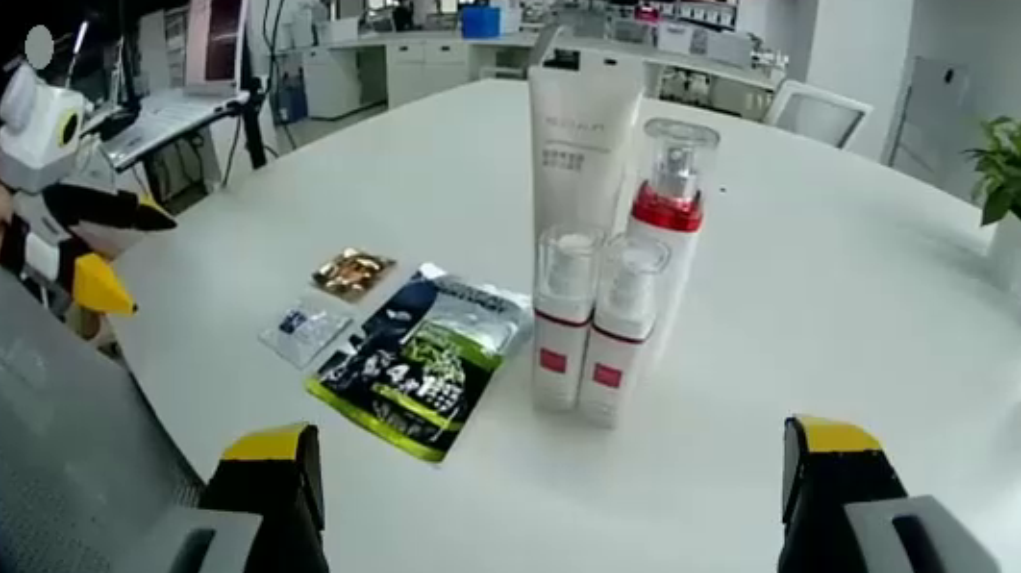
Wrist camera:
What's the minimum gripper opening that fits around the small white bottle at (625,314)? about 2.7 centimeters
